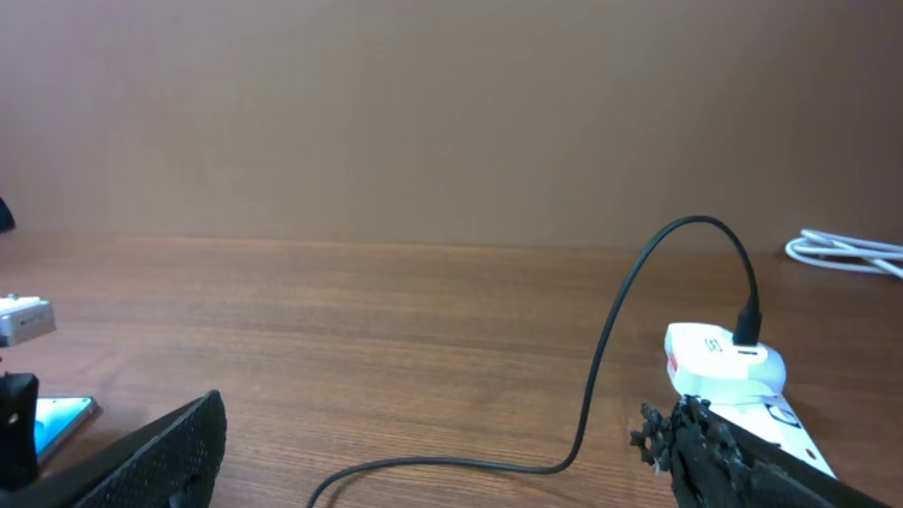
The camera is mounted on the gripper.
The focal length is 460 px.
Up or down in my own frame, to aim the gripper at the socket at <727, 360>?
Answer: down
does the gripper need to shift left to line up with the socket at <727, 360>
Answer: no
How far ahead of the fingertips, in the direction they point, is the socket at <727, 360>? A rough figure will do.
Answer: ~7in
